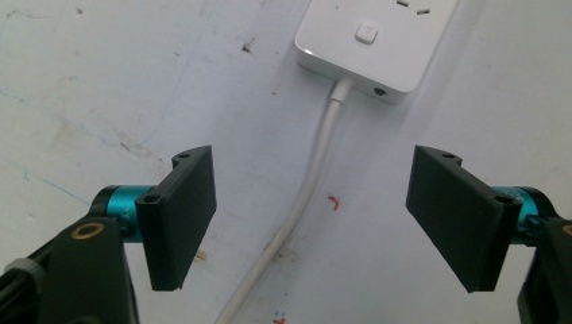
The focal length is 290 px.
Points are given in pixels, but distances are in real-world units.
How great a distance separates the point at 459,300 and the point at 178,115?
9.50 inches

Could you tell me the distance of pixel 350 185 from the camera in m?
0.209

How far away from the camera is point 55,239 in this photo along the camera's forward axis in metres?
0.063

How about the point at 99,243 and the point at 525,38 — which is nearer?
the point at 99,243

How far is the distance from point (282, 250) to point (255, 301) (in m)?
0.042

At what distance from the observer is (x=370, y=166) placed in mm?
208

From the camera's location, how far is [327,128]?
20.8 centimetres

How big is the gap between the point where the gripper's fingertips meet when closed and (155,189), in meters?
0.056

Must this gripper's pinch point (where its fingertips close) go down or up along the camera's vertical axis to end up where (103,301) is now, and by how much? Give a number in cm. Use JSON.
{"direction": "down", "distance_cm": 1.7}

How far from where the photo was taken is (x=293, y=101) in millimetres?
219

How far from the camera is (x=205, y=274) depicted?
0.217 meters

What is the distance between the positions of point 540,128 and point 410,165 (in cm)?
8.9

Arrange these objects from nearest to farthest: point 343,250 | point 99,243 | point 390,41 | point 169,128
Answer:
point 99,243, point 390,41, point 343,250, point 169,128

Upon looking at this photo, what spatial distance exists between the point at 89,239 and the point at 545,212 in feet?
0.372

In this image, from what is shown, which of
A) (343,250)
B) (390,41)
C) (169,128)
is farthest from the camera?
(169,128)

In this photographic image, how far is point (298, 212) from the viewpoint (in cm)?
21.1

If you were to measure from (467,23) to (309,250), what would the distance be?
0.649ft

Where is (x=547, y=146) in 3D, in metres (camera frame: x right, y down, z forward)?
(0.177, -0.010, 0.195)

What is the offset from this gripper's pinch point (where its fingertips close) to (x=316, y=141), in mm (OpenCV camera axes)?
(13, -22, 102)

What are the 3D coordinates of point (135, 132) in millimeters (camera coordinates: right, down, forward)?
(-119, -23, 233)

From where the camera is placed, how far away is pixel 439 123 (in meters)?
0.205

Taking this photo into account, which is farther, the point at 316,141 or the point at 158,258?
the point at 316,141

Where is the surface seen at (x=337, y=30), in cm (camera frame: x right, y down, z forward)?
(3.5, -8.5, 18.9)

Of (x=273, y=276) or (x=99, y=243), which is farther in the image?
(x=273, y=276)

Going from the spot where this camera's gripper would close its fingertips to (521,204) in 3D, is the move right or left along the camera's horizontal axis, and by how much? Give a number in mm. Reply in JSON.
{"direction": "right", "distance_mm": 45}

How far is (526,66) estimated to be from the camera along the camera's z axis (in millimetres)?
200
